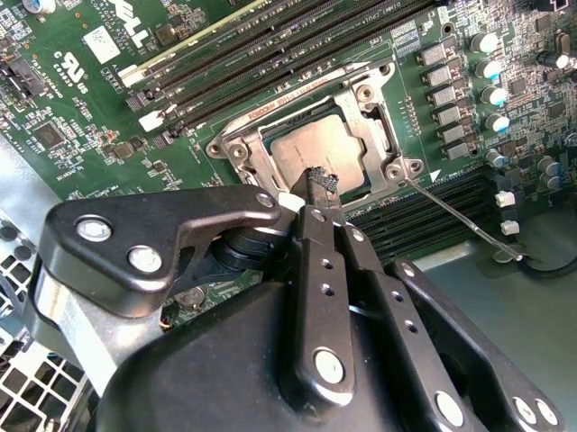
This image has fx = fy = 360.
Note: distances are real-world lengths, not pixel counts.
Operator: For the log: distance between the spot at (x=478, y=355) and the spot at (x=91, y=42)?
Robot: The 3D distance between the spot at (x=478, y=355) and the spot at (x=91, y=42) comes to 195 millimetres.
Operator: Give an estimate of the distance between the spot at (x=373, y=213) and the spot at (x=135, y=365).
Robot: The estimated distance from the spot at (x=135, y=365) to the spot at (x=373, y=213) is 171 millimetres.
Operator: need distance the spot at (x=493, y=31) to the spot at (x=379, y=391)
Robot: Going straight from the spot at (x=493, y=31) to the spot at (x=379, y=391) covers 169 millimetres.
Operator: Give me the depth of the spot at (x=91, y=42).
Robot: The camera sees the spot at (x=91, y=42) at a depth of 163 millimetres.
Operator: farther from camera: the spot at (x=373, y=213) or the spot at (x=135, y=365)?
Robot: Comparing how far the spot at (x=373, y=213) and the spot at (x=135, y=365) are from the camera, the farther is the spot at (x=373, y=213).
